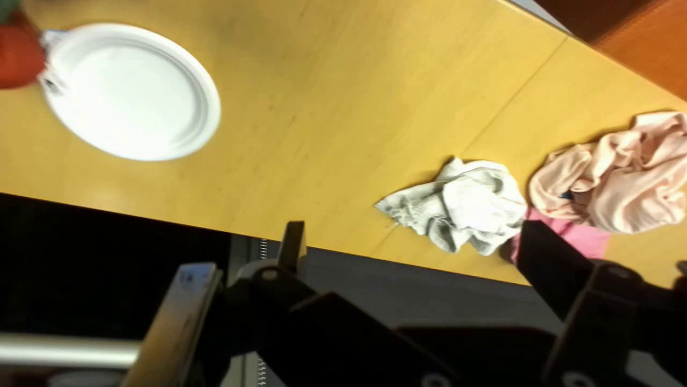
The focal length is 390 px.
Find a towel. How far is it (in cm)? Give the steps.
Location: (461, 208)
Endpoints: (422, 234), (515, 181)
Size in pixels = √((515 − 422)² + (234 − 181)²) = 107 px
Actual size ≈ 17.0 cm
Distance = focal length × actual size / size in pixels = 390 × 17.0 / 107 = 62.0 cm
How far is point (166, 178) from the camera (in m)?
0.52
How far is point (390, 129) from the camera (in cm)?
50.8
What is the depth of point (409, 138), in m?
0.52
